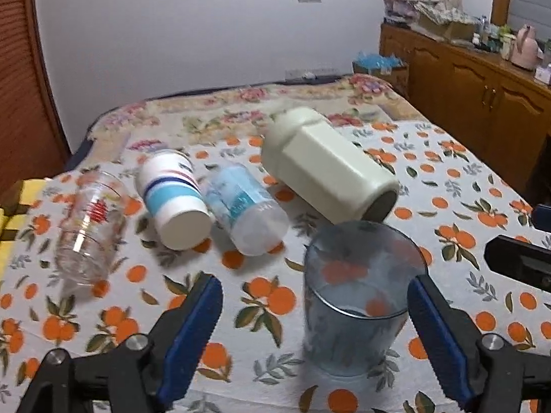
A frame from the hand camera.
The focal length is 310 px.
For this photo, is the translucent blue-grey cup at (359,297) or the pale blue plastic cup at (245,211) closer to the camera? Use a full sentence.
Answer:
Of the translucent blue-grey cup at (359,297) and the pale blue plastic cup at (245,211), the camera is closer to the translucent blue-grey cup.
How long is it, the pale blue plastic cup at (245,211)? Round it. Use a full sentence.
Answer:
The estimated length of the pale blue plastic cup at (245,211) is 9 cm.
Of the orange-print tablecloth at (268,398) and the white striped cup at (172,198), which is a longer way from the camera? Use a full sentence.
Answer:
Between the orange-print tablecloth and the white striped cup at (172,198), the one lying at greater depth is the white striped cup.
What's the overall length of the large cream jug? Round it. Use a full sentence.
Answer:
The longest side of the large cream jug is approximately 15 cm.
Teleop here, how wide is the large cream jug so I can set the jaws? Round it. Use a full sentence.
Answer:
Side to side, the width of the large cream jug is about 7 cm.
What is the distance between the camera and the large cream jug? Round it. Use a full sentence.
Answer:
The large cream jug has a depth from the camera of 28 cm.
